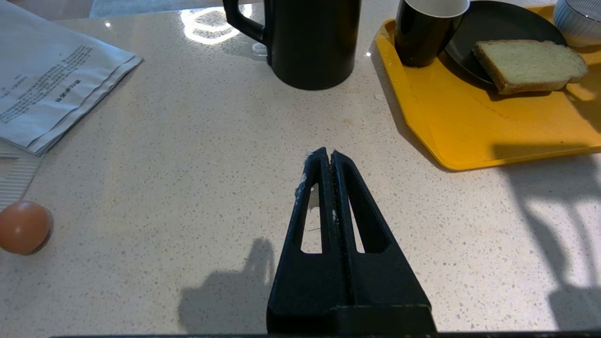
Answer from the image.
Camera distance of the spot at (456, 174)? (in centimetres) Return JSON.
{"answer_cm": 39.4}
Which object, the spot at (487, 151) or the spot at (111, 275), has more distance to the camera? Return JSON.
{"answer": "spot at (487, 151)"}
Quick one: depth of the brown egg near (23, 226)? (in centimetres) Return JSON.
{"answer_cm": 32.4}
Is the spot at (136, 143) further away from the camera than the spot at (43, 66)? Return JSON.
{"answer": false}
